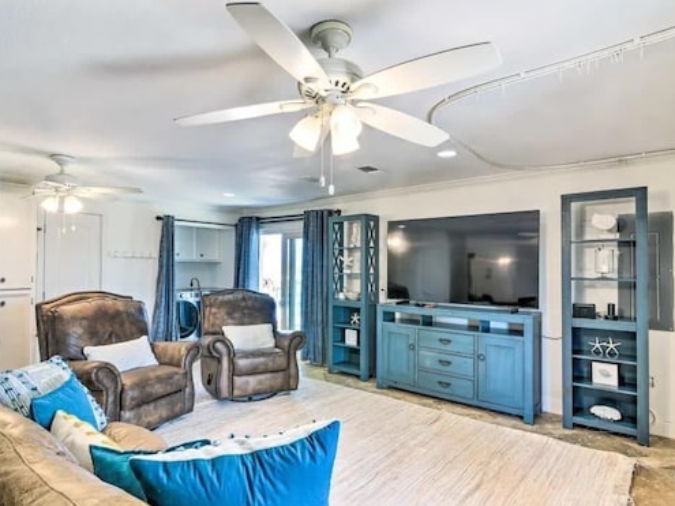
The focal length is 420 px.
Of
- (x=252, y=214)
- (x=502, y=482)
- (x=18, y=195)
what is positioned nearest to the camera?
(x=502, y=482)

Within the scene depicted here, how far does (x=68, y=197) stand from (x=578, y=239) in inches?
180

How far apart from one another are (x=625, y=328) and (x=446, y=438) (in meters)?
1.65

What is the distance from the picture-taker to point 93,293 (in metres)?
3.80

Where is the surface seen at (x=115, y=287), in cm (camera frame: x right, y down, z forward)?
(-295, 45, 552)

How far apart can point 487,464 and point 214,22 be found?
3.01 meters

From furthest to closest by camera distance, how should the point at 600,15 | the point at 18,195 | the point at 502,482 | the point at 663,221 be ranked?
1. the point at 18,195
2. the point at 663,221
3. the point at 502,482
4. the point at 600,15

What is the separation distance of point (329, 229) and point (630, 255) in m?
3.26

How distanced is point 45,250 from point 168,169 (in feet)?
6.87

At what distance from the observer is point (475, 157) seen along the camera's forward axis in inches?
141

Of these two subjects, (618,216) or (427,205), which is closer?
(618,216)

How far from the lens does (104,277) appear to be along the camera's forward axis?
17.7 ft

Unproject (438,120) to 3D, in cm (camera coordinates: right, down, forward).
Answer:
(64, -84, 270)

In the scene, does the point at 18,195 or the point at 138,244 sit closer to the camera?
the point at 18,195

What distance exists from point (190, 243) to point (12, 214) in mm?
2645

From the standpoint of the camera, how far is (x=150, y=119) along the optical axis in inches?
105

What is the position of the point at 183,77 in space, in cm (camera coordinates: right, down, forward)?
(-76, -87, 207)

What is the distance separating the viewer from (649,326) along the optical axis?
349cm

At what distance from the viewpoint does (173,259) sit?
5.99m

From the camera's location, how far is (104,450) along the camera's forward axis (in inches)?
44.1

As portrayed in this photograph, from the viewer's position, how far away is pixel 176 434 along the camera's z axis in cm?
325

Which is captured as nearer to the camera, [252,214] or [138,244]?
[138,244]

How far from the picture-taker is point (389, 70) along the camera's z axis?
4.71 feet
